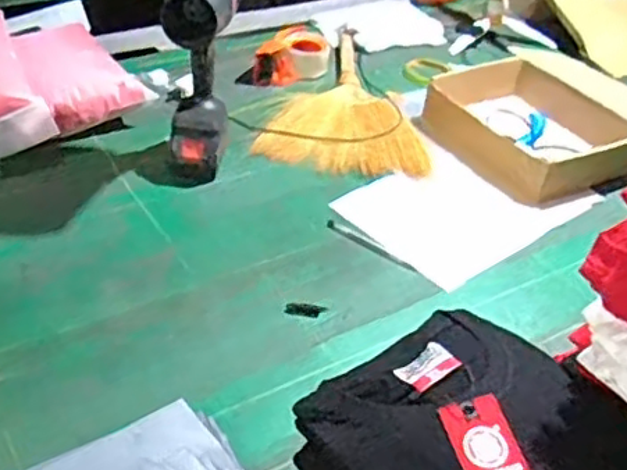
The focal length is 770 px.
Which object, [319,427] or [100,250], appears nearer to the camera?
[319,427]

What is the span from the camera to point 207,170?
1069mm

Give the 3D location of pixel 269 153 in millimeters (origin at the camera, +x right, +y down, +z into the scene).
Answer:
(-69, -123, 1172)

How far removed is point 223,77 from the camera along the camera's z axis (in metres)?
1.31

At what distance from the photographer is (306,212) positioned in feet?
3.49

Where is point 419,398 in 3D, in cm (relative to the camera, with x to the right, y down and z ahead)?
(8.7, 13.7, 65.5)

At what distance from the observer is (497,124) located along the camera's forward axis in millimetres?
1205

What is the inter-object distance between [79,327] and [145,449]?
199 mm

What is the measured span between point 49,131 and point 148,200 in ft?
0.56

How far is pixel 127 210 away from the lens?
1.02 m

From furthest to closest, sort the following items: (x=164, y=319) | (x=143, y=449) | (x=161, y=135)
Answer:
(x=161, y=135) > (x=164, y=319) > (x=143, y=449)

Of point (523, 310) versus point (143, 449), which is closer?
point (143, 449)

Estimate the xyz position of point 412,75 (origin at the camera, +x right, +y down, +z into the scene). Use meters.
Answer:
(0.168, -0.276, 1.370)

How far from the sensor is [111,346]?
0.83 meters

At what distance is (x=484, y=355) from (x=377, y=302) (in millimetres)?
244

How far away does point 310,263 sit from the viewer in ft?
3.16

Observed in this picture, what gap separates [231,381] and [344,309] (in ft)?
0.54

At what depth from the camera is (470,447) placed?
2.050 ft

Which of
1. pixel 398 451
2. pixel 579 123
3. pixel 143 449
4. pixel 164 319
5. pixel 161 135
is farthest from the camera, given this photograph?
pixel 579 123

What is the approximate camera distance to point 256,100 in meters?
1.27

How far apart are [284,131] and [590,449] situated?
68.5 centimetres

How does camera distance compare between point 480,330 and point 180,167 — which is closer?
point 480,330

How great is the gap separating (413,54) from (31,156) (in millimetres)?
710
